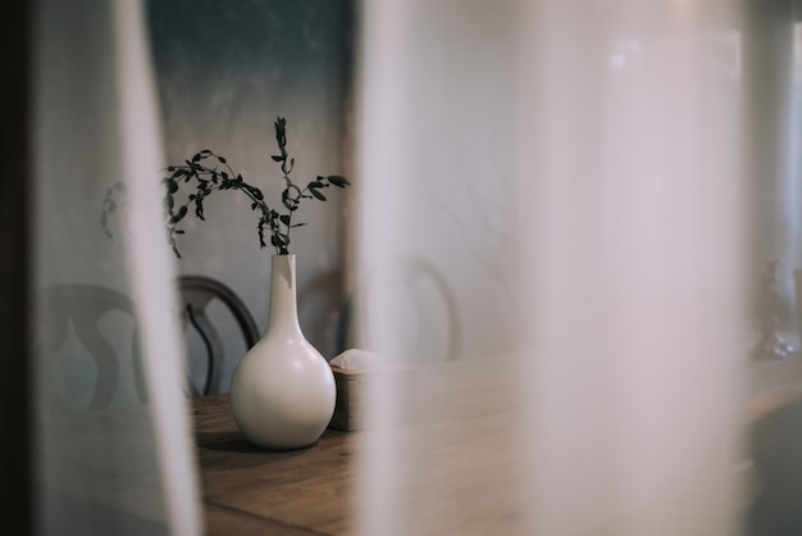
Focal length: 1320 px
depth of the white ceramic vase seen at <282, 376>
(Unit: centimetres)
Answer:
202.7
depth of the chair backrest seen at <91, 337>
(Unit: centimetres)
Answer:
316.0
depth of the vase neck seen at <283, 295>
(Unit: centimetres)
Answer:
206.7
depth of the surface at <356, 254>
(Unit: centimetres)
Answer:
437.0
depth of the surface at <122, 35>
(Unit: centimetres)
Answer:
349.6
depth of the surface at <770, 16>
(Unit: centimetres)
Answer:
220.2
